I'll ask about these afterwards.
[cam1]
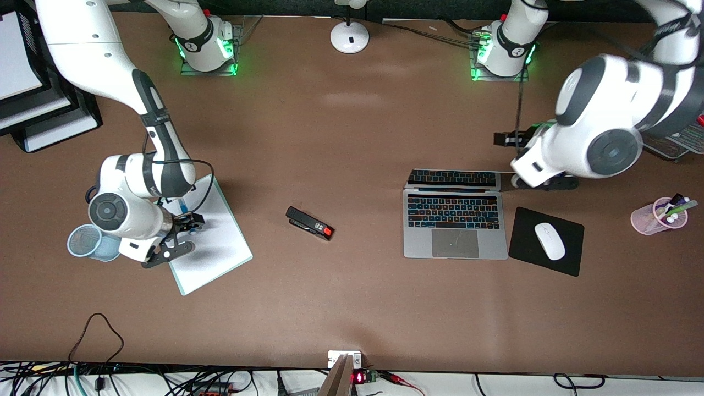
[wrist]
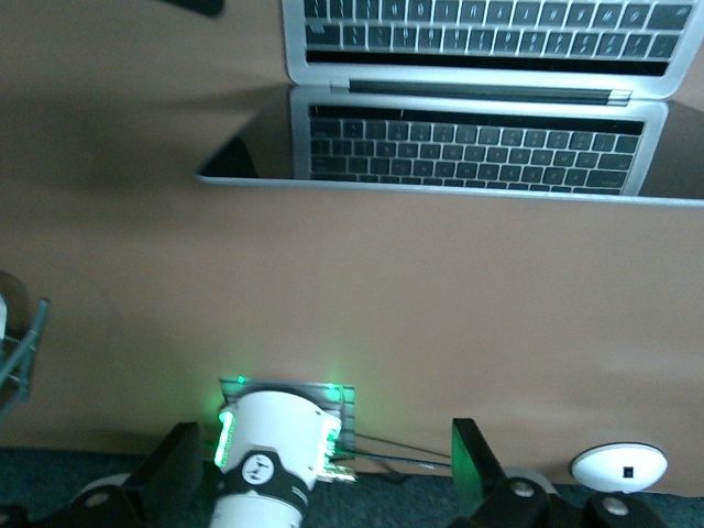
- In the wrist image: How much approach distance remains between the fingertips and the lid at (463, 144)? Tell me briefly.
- Around 154 millimetres to go.
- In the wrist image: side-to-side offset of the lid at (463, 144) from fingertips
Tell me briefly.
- Should be 88 millimetres right.
